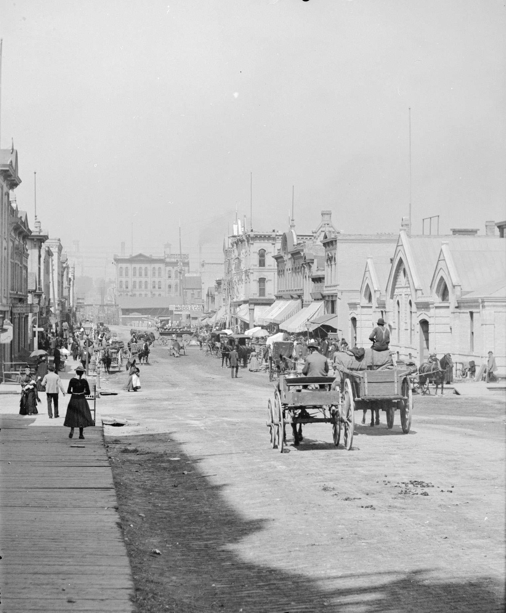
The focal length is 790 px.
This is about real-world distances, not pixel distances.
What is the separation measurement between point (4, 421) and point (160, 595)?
43.8ft

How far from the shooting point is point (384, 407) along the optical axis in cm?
1767

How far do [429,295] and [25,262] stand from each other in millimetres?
28883

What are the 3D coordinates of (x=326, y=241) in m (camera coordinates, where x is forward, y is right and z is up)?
(61.34, 5.65, 5.05)

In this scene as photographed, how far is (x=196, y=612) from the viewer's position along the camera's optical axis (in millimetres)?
7273

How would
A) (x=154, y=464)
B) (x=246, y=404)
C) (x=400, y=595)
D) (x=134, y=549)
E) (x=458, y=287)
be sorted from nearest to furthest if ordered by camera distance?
(x=400, y=595) < (x=134, y=549) < (x=154, y=464) < (x=246, y=404) < (x=458, y=287)

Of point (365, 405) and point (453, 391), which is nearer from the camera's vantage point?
point (365, 405)

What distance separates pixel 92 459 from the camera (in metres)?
14.0

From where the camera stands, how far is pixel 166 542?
10.0m

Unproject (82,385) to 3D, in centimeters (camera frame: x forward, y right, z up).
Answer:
(1589, -341, -157)

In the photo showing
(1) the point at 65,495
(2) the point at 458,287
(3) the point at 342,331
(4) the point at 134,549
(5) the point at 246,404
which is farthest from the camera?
(3) the point at 342,331

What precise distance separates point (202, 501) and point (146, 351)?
3848cm

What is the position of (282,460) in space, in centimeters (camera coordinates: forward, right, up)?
(1490, 56, -288)

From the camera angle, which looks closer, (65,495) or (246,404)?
(65,495)

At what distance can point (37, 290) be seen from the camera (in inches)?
2520

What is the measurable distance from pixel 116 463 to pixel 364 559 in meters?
7.83

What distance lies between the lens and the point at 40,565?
25.1 ft

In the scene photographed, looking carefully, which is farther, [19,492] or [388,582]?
[19,492]

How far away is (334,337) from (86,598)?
166 feet

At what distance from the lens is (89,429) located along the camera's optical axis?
18156 mm

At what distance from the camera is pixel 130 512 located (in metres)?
11.4

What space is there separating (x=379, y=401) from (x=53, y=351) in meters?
37.0

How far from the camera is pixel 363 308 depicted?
54.1m
